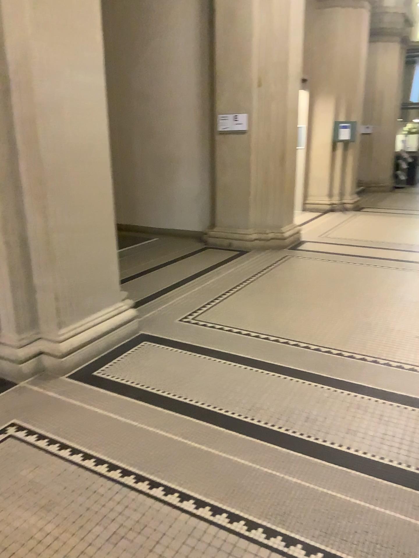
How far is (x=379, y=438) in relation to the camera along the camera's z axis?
7.81 feet

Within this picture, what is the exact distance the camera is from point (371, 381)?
2949mm

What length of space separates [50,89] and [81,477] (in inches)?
86.7

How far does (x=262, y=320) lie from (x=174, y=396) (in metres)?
1.38

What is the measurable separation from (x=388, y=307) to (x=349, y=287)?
0.60 m

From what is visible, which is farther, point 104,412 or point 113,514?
point 104,412

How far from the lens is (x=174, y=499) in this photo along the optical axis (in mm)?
1997

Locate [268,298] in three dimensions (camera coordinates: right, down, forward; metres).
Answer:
(0.58, 0.25, 4.48)

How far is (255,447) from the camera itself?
235 cm

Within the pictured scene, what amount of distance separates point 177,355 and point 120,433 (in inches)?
38.4

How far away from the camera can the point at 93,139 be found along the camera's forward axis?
3.12 m

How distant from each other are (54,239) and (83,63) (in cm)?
114

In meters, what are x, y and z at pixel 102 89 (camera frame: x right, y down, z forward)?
(-0.71, -1.24, 3.12)

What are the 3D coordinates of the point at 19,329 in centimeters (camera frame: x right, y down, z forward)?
(-128, 38, 314)

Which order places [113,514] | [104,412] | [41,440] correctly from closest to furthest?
[113,514] → [41,440] → [104,412]

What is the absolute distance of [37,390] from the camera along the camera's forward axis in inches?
113

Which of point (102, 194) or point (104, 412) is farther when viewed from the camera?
point (102, 194)

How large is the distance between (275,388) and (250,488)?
922mm

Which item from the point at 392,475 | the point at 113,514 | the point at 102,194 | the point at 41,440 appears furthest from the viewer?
the point at 102,194

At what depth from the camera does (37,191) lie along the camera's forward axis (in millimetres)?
2930

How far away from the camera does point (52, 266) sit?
3.10 meters

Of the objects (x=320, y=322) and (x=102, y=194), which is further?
(x=320, y=322)

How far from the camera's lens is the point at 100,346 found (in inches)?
133
